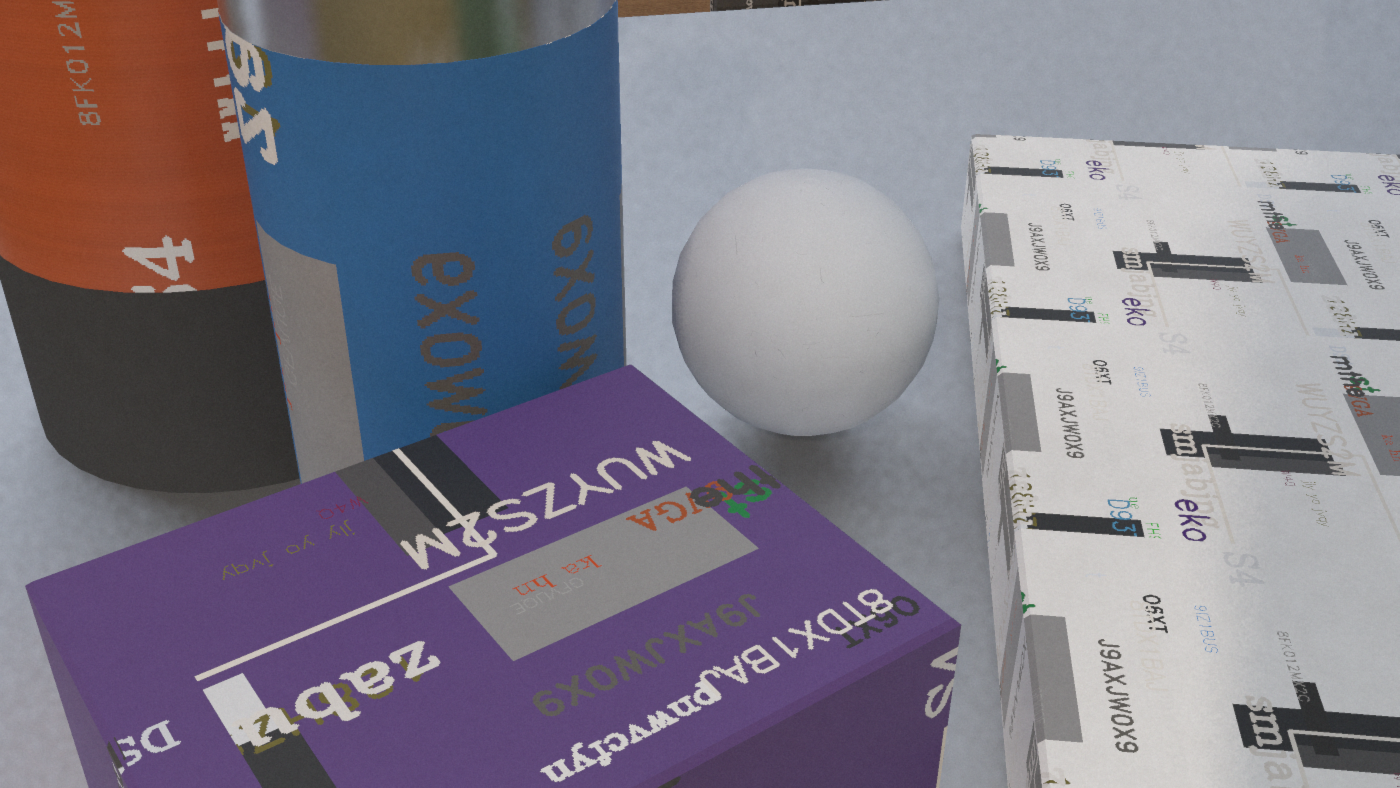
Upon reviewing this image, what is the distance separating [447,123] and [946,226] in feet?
0.625

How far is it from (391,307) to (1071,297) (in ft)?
0.436

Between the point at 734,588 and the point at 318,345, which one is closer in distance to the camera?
the point at 734,588

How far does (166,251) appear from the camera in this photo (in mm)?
233

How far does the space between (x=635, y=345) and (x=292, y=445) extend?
0.074 metres

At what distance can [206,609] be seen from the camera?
16.4 cm

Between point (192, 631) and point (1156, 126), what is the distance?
1.022 ft

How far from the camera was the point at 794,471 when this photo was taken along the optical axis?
0.872 feet

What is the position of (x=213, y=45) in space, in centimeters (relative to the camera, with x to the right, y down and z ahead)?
(-7.2, -5.1, 21.9)

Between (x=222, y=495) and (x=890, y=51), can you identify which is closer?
(x=222, y=495)

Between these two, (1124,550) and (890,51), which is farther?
(890,51)

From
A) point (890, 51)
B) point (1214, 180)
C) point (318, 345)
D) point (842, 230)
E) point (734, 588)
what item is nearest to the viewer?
point (734, 588)

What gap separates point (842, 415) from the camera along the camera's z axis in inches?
10.10

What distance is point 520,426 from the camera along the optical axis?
7.63 inches

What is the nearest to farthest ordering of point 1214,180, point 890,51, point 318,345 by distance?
point 318,345 → point 1214,180 → point 890,51

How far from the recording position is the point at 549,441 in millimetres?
191

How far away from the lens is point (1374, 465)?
22.7 centimetres

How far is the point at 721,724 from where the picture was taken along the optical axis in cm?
15.0

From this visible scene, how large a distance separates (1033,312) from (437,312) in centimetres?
11.9

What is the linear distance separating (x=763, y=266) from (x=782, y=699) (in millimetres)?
107

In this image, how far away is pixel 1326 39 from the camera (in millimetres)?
455

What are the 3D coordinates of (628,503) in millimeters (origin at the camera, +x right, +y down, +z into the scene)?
(-9, 13, 180)

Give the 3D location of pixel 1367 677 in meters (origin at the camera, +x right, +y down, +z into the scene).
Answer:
(0.085, 0.036, 0.188)
